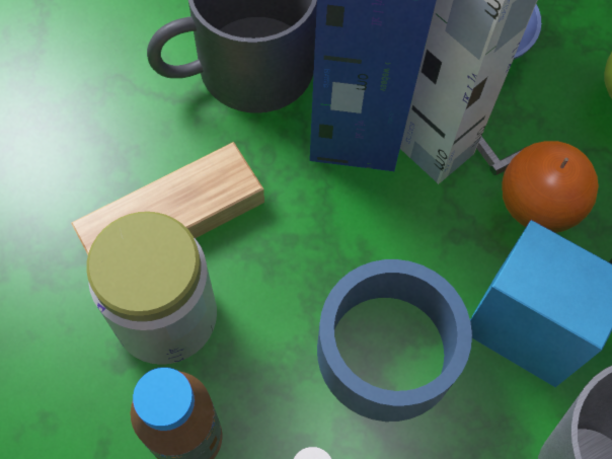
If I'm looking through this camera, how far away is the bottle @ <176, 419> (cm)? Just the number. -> 42.3
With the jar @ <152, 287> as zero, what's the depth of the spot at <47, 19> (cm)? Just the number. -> 19.7
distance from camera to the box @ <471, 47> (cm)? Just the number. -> 47.2
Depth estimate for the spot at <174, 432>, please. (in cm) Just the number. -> 43.9
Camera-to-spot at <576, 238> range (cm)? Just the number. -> 59.5
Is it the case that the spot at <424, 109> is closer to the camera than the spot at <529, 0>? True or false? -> False
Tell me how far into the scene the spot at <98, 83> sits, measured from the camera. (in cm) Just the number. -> 64.0
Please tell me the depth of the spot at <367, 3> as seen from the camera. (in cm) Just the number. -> 44.9
